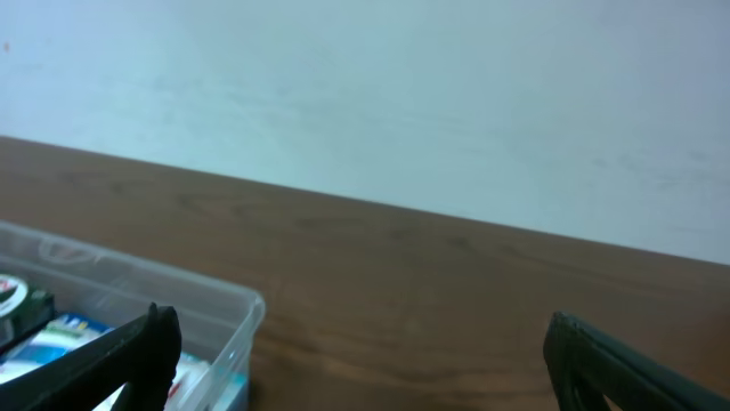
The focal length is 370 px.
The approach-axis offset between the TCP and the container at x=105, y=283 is 162 mm.
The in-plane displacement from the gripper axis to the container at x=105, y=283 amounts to 201 mm to the left and 105 mm down.
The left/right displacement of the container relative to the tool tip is 201 mm to the left.
